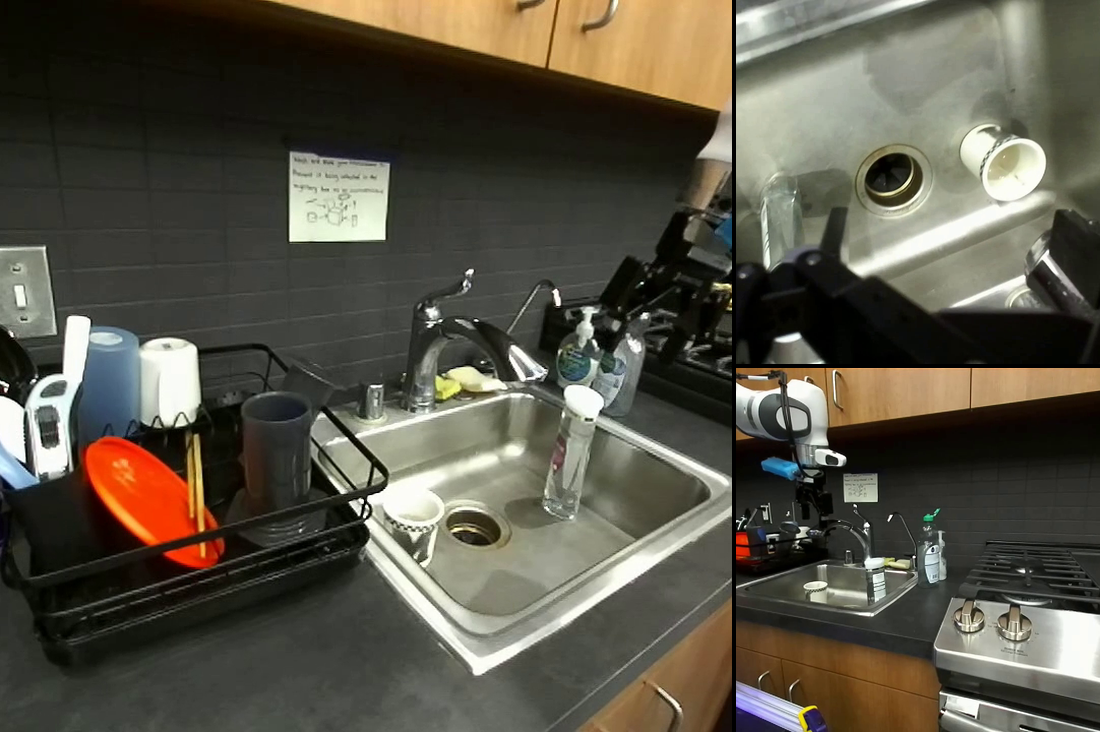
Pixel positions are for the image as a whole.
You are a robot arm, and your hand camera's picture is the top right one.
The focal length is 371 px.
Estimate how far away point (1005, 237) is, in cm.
55.9
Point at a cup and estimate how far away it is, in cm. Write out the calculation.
Position in the image: (1006, 161)
Edge pixels: (960, 148), (1040, 180)
Apparent size = sqrt((1040 - 960)**2 + (180 - 148)**2) = 86 px
Actual size ~ 11.5 cm
Distance from the camera = focal length * actual size / apparent size = 371 * 11.5 / 86 = 49.6 cm
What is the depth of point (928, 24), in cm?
45.6
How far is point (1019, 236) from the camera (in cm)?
55.2
